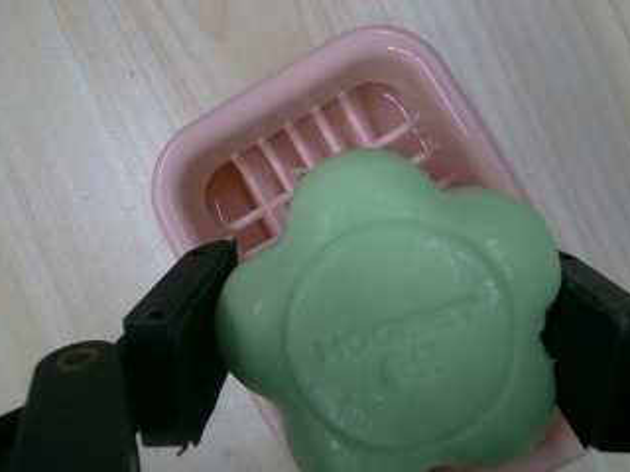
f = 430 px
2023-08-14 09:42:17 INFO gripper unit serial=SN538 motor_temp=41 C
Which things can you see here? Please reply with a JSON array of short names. ["green soap", "pink soap dish", "black gripper fingers", "wood-grain surface"]
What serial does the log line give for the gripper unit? SN538
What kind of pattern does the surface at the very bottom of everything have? Pale wood grain
Are the camera and the spot at pixel (327, 435) less than 1 inch apart? Answer yes or no. No.
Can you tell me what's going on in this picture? Two black gripper fingers are on either side of a green, flower-shaped bar of soap. The soap is over a pink soap dish with a ribbed grid inside. The dish sits on a light surface with a wood grain.
Say the depth of the pink soap dish at (310, 109). (in inches) Leave out the unit. 5
quick q: the green flower-shaped soap at (392, 315) under 4.6 inches from the cam? Answer yes or no. Yes.
